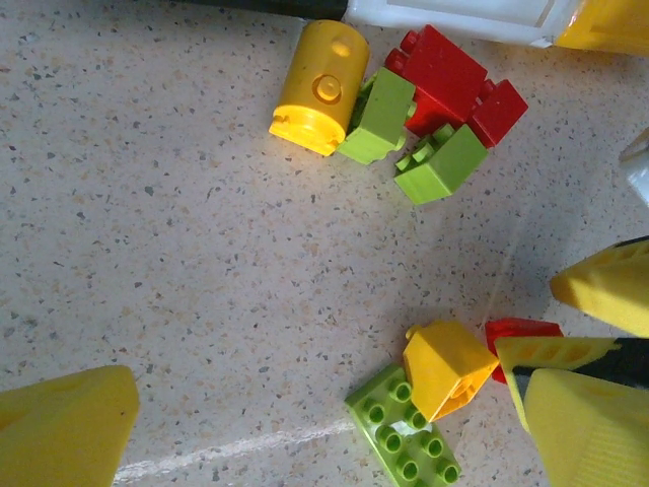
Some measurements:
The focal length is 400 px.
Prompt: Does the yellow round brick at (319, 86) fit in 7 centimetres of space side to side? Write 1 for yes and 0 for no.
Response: 1

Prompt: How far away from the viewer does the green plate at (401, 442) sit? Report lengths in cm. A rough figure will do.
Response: About 18 centimetres.

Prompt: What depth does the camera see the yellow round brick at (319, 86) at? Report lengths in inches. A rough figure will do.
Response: About 6 inches.

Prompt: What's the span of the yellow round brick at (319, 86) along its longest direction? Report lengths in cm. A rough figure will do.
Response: About 5 centimetres.

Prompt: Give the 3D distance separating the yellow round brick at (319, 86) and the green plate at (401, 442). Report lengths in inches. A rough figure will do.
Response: About 6 inches.

